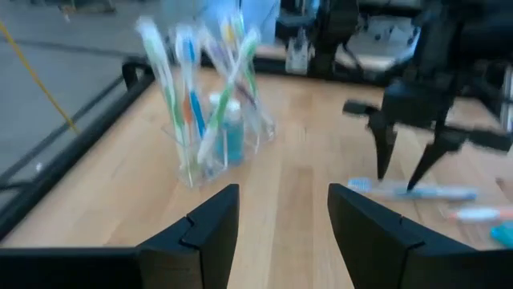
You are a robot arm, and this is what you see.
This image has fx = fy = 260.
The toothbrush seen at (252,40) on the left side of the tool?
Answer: yes
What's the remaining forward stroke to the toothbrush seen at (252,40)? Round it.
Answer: 23 centimetres
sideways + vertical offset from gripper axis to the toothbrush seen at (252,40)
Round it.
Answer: 2 centimetres left / 7 centimetres up
